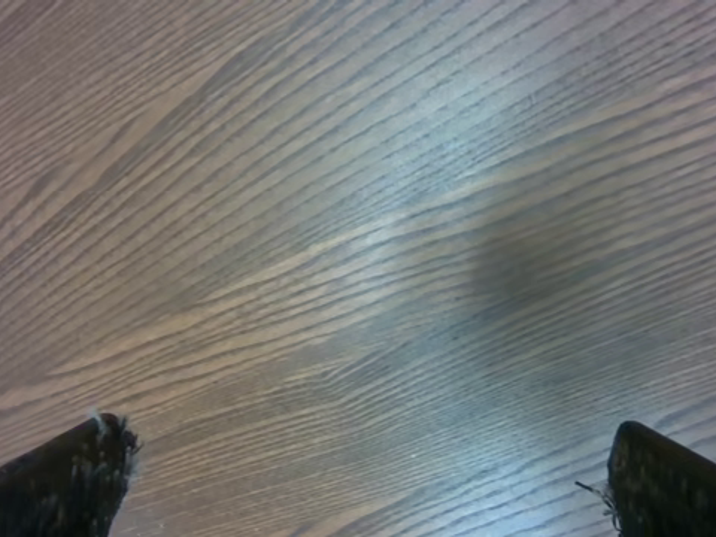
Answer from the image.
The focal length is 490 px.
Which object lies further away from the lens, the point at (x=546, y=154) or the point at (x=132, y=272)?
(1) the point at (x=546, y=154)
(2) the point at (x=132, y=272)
2
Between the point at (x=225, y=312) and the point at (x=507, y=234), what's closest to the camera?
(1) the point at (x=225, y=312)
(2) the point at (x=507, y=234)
2
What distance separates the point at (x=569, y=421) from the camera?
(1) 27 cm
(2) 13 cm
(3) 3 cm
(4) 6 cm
1
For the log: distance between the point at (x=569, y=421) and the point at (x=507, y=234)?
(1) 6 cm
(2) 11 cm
2
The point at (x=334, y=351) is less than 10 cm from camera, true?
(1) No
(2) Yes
1
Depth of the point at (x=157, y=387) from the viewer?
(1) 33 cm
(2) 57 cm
1
